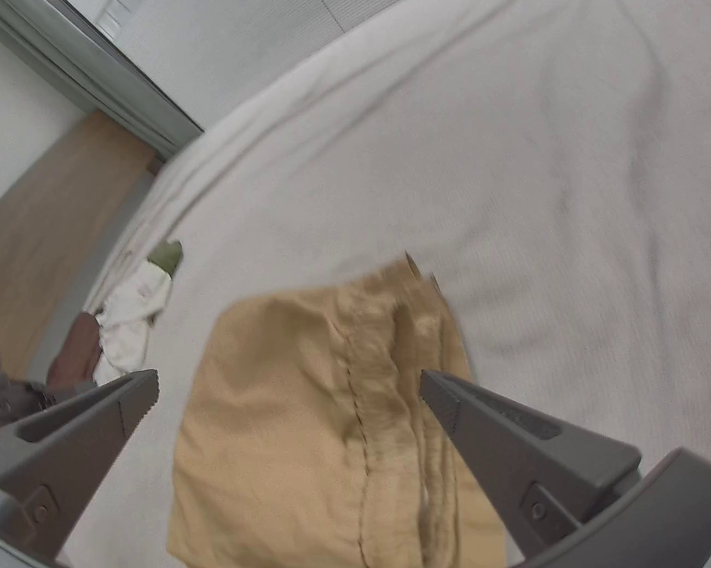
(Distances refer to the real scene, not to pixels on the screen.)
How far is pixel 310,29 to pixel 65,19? 1053 mm.
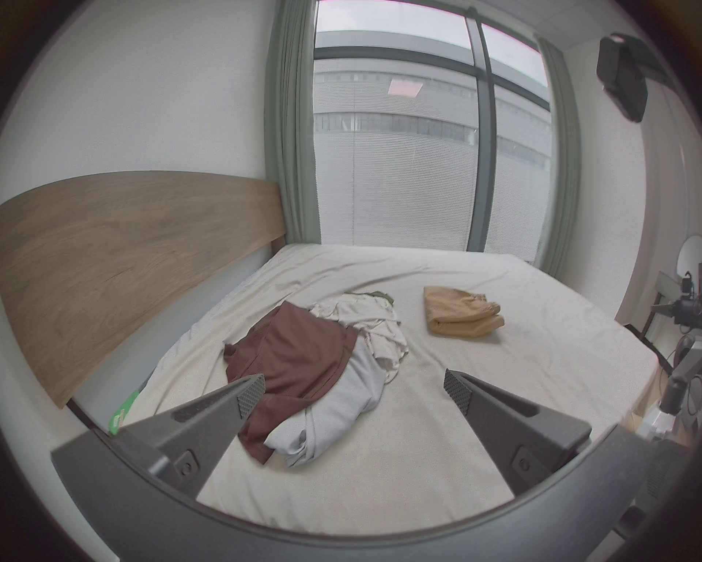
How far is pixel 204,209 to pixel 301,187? 783 mm.
